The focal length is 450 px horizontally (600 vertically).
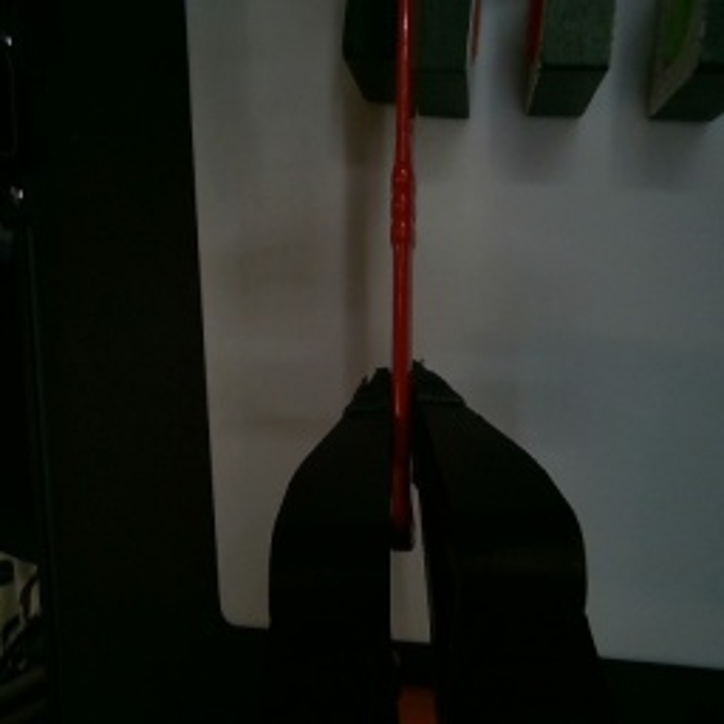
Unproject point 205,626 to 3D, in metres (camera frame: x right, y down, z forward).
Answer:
(-0.080, 0.101, 0.226)

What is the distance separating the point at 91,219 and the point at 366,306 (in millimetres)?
153

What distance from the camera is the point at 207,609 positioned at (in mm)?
226

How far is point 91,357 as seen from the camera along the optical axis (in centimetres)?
23.7

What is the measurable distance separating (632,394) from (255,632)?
191mm

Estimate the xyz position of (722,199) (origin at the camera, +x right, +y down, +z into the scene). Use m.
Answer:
(0.139, -0.047, 0.169)

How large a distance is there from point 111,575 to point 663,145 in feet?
0.995

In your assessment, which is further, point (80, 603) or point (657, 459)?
point (80, 603)

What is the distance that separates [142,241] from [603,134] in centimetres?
21.6

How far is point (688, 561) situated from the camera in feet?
0.584

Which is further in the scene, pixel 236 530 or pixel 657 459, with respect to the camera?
pixel 236 530

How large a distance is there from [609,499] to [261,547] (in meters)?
0.158

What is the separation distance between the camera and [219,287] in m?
0.216

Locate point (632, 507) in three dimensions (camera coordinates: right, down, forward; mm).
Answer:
(111, 45, 181)

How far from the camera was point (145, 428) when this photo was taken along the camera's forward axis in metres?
0.230

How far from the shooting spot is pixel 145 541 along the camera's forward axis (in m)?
0.233

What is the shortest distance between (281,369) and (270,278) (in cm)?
3.2

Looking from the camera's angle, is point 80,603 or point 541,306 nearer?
point 541,306

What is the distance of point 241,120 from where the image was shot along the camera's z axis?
8.24 inches

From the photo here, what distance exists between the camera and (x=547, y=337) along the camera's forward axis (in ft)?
0.608

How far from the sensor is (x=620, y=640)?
18.4cm
